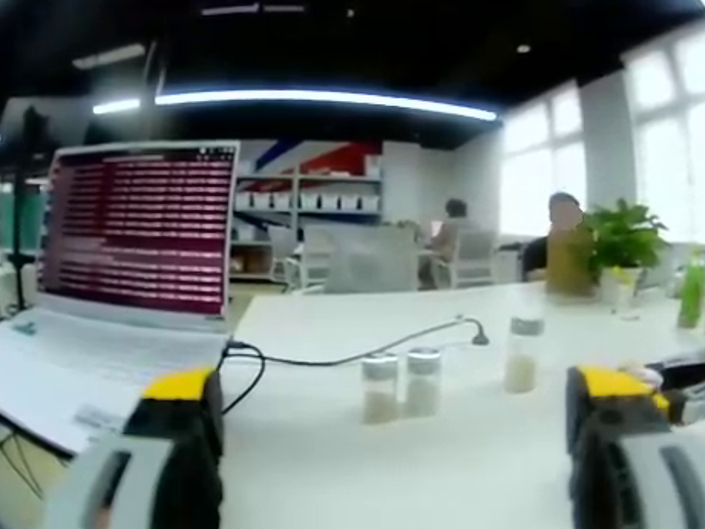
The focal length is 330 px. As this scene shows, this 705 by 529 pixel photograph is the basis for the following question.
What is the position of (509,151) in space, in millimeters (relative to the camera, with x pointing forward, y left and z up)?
(3749, -2089, 1509)

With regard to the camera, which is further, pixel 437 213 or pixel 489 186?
pixel 437 213

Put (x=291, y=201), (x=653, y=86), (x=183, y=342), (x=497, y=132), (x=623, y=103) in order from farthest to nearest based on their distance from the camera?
(x=291, y=201) → (x=497, y=132) → (x=623, y=103) → (x=653, y=86) → (x=183, y=342)

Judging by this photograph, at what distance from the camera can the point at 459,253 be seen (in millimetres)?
2737

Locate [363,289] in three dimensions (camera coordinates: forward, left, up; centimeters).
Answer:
(168.0, -5.9, -12.8)

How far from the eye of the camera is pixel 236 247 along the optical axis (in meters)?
4.948

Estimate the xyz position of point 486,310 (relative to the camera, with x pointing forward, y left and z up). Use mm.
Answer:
(935, -412, -150)

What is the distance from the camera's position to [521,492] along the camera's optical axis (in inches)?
8.83

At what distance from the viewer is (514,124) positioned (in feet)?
11.724

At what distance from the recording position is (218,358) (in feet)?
1.028

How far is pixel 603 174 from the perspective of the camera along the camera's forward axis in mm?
2228

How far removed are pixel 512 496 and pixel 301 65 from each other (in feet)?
12.499

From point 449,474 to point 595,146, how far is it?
325.6 centimetres

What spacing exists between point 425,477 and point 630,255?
3.227 feet

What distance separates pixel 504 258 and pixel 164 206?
3.189 metres

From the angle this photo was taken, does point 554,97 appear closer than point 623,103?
No

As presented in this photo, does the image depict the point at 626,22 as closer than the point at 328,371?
No

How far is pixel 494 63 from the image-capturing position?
2.443 m

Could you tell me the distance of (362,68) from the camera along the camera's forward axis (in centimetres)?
315.3

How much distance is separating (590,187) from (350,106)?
357.2 centimetres

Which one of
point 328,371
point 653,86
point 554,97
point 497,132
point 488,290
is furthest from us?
point 497,132

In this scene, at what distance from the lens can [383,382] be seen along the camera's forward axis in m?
0.388

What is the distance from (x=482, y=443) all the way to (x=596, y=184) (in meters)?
3.076
